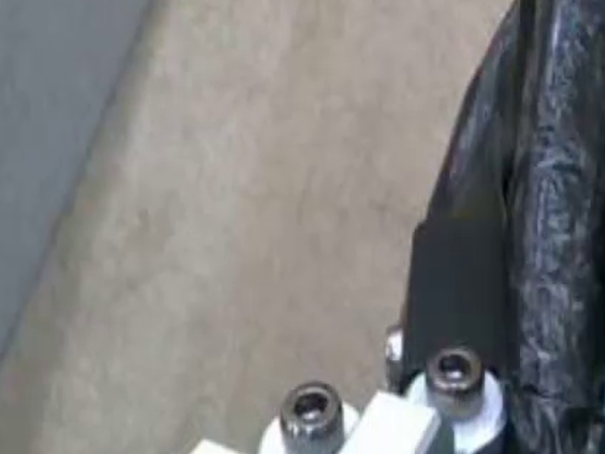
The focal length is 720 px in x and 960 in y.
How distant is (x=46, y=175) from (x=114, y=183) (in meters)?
0.050

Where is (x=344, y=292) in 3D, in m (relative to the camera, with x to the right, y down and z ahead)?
(0.031, 0.034, 0.504)

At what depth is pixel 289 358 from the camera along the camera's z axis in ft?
1.632

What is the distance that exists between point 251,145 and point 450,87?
15.7cm

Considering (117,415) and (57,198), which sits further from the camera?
(57,198)

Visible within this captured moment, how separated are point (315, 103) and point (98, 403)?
22.1 cm

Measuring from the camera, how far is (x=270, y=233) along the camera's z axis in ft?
1.761

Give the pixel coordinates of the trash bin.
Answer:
[566,98]

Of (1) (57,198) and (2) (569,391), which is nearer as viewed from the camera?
(2) (569,391)

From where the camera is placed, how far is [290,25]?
606 mm

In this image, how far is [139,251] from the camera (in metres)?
0.559

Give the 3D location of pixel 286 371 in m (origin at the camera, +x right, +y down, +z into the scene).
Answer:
(-0.008, 0.072, 0.495)

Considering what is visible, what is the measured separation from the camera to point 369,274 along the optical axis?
50.3 centimetres

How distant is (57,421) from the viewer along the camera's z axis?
525mm

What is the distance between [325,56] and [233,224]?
0.127 m

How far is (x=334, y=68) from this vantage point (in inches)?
22.80

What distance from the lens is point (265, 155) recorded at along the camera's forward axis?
1.848 feet

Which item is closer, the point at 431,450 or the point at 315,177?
the point at 431,450
